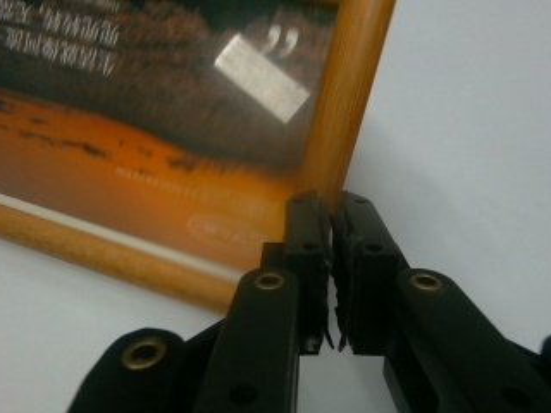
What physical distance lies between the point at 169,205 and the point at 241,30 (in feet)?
0.209

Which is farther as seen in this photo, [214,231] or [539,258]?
[539,258]

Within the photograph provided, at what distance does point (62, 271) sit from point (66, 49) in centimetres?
8.7

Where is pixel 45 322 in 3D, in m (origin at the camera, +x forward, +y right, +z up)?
(0.147, -0.089, -0.045)

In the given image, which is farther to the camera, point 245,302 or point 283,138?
point 283,138

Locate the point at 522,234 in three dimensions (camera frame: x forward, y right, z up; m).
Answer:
(0.165, 0.112, -0.013)

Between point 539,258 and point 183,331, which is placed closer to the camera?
point 183,331

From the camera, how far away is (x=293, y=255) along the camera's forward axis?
2.99 inches

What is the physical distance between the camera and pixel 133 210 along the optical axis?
0.138m

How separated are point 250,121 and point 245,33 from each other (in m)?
0.027

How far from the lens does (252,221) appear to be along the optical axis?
0.128 m

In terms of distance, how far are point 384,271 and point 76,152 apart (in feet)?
0.400

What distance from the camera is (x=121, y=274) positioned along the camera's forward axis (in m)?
0.149

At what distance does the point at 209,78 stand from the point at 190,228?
5.2 cm

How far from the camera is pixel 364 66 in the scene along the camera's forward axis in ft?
0.308

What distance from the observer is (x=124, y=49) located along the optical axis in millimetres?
130

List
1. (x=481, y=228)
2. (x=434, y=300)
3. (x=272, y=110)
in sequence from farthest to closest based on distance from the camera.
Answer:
(x=481, y=228), (x=272, y=110), (x=434, y=300)

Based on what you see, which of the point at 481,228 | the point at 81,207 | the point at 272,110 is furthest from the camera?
the point at 481,228

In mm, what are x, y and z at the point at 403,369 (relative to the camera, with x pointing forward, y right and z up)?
(67, 23, -30)

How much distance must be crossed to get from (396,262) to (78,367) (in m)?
0.126

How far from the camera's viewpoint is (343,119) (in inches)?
3.83

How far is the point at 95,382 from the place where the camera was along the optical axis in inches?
2.01

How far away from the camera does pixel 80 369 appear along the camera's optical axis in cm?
13.8
